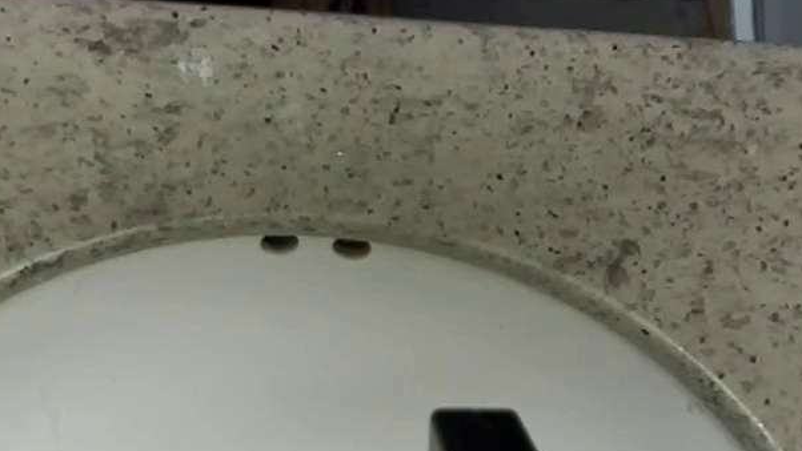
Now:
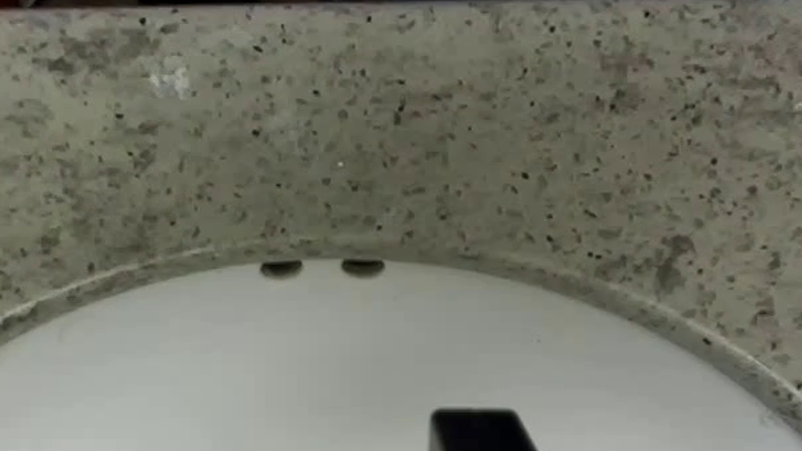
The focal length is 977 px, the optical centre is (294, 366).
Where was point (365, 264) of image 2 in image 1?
[354, 244]
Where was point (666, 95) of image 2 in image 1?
[626, 118]
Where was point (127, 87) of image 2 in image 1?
[157, 70]
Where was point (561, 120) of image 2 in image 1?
[534, 132]
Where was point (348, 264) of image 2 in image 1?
[339, 243]
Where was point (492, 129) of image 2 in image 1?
[473, 134]
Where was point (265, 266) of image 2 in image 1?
[266, 239]
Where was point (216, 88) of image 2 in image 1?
[236, 78]
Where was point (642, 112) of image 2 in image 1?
[604, 131]
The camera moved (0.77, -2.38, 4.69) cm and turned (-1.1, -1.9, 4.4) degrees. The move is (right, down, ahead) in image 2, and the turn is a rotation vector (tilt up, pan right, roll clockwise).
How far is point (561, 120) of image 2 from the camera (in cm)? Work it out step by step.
In image 1: (534, 132)
Lens distortion: small
Corrected for the turn = (534, 132) rotated by (1.1, 1.9, -4.4) degrees = (550, 91)
Shift in y = 91 - 120 = -29 px
Pixels from centre = 91 - 366 = -275 px
Depth = (focal length · move down - pixels from centre · move ahead) / shift = (977 · (-2.38) - (-275) · 4.69) / (-29) = (-2325.26 - (-1289.75)) / (-29) = -1035.51 / (-29) = 35.7 cm
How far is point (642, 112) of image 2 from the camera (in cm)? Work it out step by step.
In image 1: (604, 131)
Lens distortion: small
Corrected for the turn = (604, 131) rotated by (1.1, 1.9, -4.4) degrees = (622, 84)
Shift in y = 84 - 112 = -28 px
Pixels from centre = 84 - 366 = -282 px
Depth = (focal length · move down - pixels from centre · move ahead) / shift = (977 · (-2.38) - (-282) · 4.69) / (-28) = (-2325.26 - (-1322.58)) / (-28) = -1002.68 / (-28) = 35.8 cm
